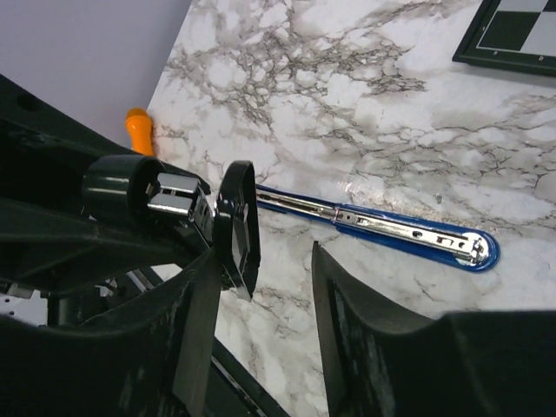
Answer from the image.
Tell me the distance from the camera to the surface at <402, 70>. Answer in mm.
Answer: 371 mm.
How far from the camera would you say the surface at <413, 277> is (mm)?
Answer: 320 mm.
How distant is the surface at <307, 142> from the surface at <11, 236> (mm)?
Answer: 347 mm.
